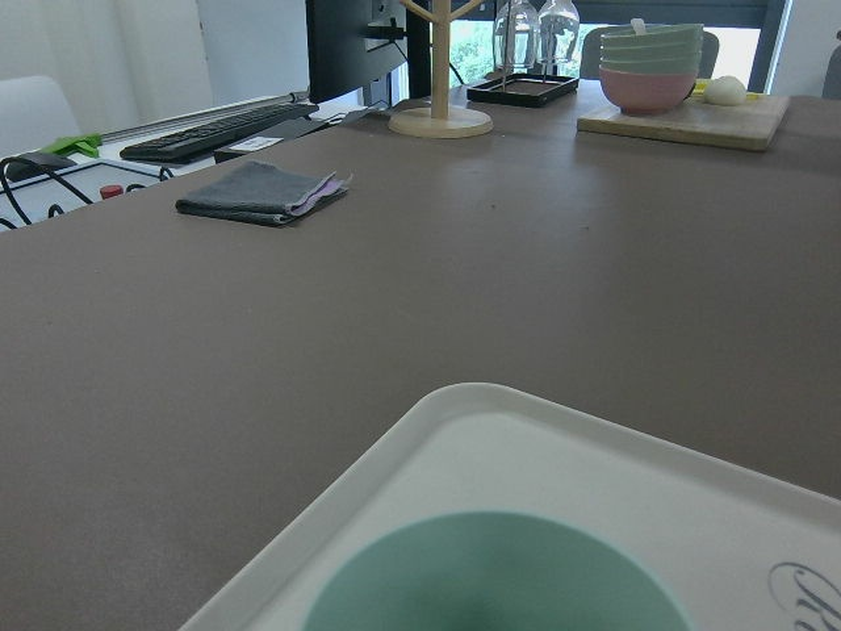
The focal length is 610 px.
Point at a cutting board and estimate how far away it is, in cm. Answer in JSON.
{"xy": [745, 125], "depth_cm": 79.2}
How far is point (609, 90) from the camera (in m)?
0.844
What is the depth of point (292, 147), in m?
0.769
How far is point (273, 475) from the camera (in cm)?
27.1
